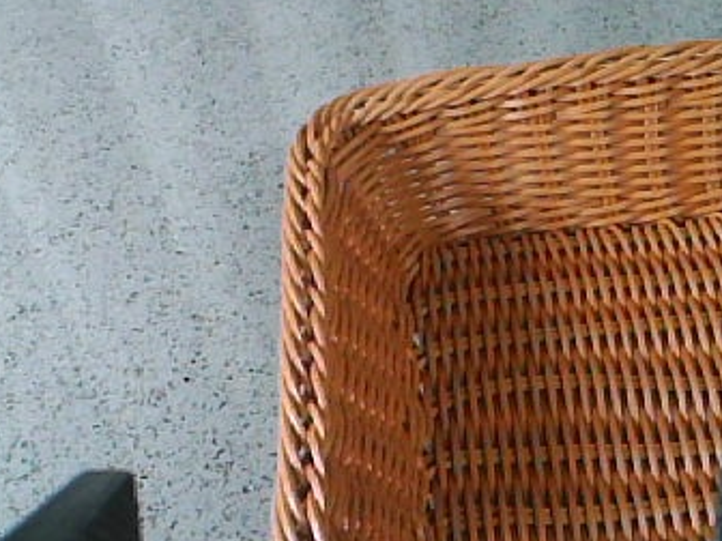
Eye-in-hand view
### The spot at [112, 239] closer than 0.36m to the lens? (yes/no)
No.

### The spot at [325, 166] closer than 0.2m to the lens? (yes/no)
No.

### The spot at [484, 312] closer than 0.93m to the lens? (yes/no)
Yes.

